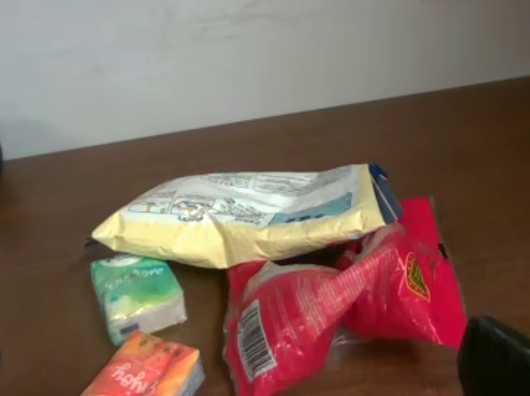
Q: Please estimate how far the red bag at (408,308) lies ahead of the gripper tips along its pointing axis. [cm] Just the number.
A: 12.7
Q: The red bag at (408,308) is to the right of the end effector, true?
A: Yes.
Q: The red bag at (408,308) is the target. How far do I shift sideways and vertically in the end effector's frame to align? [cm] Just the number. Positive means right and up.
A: 9.6, -10.5
